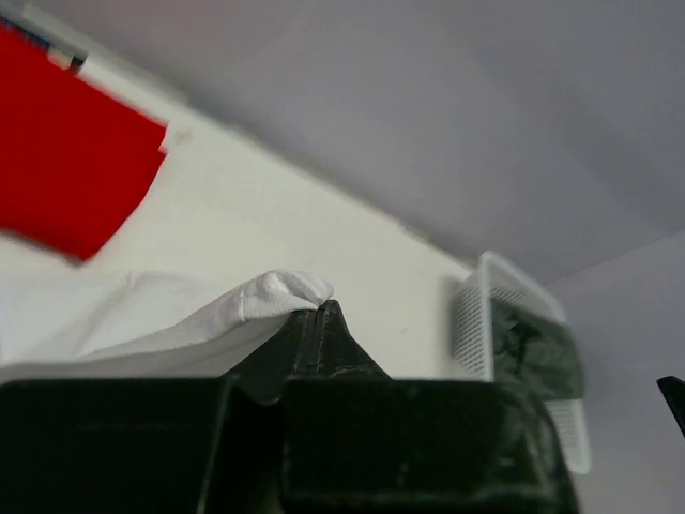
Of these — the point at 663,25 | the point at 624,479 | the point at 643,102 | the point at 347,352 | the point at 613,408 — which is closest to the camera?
the point at 347,352

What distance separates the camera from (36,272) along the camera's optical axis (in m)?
0.433

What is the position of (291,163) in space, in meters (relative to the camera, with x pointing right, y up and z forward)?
(-0.078, 0.179, 0.771)

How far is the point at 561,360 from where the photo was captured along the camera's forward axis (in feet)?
2.621

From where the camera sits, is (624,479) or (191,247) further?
(624,479)

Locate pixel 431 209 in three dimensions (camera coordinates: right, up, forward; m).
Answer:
(0.196, 0.104, 0.846)

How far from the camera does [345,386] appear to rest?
0.115 feet

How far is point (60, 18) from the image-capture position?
585 mm

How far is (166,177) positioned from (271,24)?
25.4 cm

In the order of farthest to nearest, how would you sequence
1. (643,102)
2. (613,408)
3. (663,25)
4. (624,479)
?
(613,408) → (624,479) → (643,102) → (663,25)

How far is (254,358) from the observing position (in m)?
0.091

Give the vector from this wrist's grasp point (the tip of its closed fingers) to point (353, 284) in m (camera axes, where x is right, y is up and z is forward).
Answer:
(0.037, -0.022, 0.550)

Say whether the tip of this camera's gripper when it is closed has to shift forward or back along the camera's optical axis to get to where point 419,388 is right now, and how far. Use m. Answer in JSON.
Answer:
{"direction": "back", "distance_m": 0.115}

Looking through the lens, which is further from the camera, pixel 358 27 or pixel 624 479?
pixel 624 479

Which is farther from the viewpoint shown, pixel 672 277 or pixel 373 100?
pixel 672 277

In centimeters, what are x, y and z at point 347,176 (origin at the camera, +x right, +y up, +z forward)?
(2.4, 15.9, 78.8)

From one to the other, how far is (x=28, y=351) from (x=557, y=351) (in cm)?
83.8

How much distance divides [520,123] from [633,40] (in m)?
0.168

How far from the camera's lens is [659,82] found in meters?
0.589

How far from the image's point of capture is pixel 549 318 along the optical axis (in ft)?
2.872

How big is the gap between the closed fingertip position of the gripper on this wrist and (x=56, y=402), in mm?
117

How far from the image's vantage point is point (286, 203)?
68.8 centimetres

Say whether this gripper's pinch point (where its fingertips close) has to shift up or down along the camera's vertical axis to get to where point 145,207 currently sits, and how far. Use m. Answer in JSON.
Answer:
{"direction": "up", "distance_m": 0.086}

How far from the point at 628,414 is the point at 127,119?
3.200ft

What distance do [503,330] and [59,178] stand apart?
28.68 inches

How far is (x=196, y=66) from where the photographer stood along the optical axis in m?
0.631

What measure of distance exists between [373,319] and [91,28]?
0.600 metres
